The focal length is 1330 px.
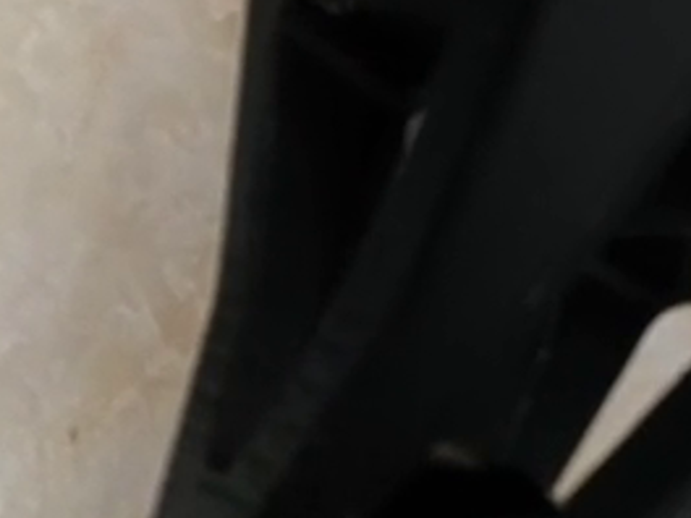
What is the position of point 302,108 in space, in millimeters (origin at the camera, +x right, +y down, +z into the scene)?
(-4, -15, 129)

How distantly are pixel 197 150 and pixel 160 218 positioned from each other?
0.94 inches

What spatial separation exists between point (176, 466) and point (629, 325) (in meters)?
0.060

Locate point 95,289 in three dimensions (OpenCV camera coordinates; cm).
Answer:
(-6.6, 0.8, 34.9)

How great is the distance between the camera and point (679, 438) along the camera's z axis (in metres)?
0.113

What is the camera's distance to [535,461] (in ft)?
0.471

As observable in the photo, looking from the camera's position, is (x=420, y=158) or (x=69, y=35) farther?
(x=69, y=35)

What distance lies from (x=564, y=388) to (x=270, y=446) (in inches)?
2.11

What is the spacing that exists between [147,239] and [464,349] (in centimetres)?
26.9

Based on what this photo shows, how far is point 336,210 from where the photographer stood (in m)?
0.128

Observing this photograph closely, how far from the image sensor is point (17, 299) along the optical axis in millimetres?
336

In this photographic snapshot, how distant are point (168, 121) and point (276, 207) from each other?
0.825 feet

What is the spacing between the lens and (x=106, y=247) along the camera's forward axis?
0.354 m

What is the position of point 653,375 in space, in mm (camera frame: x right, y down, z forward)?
(110, 42, 471)

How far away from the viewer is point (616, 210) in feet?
0.323

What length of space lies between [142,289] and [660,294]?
0.227m

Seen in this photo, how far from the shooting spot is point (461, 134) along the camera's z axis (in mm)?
95

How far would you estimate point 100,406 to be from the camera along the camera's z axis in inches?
13.60

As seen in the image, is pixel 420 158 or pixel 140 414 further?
pixel 140 414

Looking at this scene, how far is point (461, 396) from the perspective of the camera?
0.101m

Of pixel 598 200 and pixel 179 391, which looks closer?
pixel 598 200
